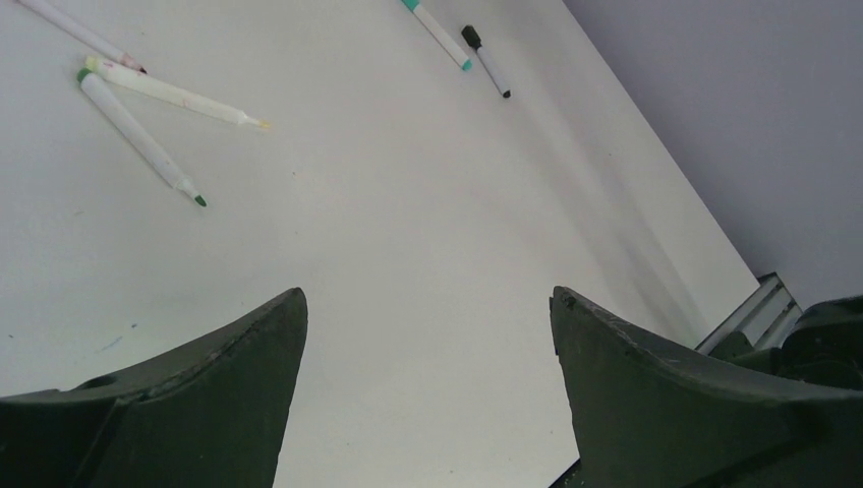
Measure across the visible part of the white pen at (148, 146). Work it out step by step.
True size ≈ 11.2 cm
Edge pixels: (80, 71), (201, 205)
Size in pixels = √((201 - 80)² + (205 - 71)²) = 181 px
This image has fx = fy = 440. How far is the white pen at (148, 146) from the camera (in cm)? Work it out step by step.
Distance = focal length · true size / size in pixels = 440 · 11.2 / 181 = 27.2 cm
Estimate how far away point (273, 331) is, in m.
0.116
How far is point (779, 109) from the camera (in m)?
0.603
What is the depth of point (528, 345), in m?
0.353
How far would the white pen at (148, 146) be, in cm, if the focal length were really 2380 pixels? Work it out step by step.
Distance = focal length · true size / size in pixels = 2380 · 11.2 / 181 = 147.3 cm
